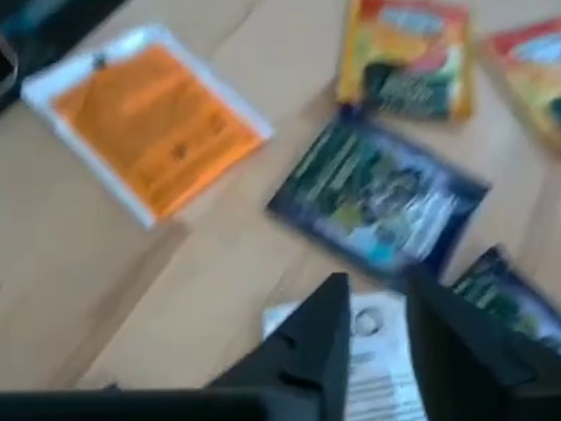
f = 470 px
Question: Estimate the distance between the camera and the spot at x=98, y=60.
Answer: It's roughly 8 inches from the lens.

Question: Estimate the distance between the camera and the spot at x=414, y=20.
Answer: It's roughly 9 inches from the lens.

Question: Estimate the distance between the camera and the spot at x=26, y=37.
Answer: It's roughly 8 inches from the lens.

